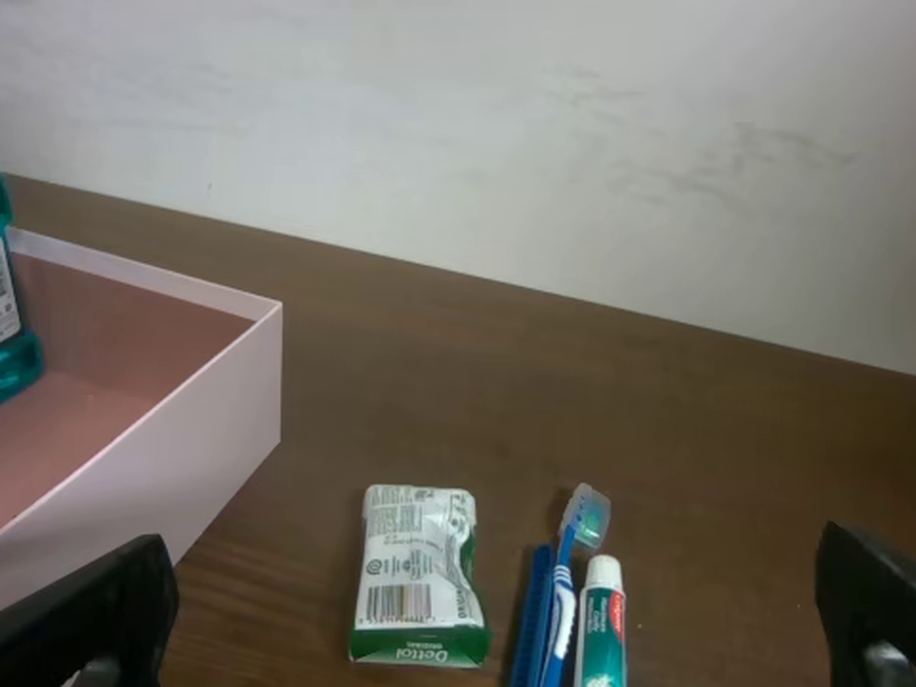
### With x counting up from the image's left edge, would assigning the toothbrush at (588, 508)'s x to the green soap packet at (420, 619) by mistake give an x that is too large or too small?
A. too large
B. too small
A

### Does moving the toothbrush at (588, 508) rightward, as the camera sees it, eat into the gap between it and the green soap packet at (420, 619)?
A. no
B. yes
A

